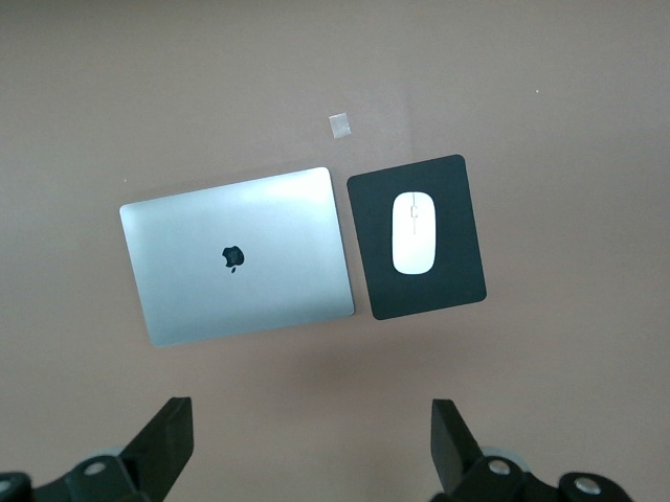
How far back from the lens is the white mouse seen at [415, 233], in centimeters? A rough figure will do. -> Roughly 56 cm.
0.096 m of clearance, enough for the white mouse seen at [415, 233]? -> Yes.
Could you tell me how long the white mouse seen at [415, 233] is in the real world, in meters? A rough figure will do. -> Roughly 0.11 m.
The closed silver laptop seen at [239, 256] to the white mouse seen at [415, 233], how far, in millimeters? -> Roughly 246 mm.
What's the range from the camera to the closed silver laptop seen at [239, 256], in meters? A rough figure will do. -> Roughly 0.57 m.
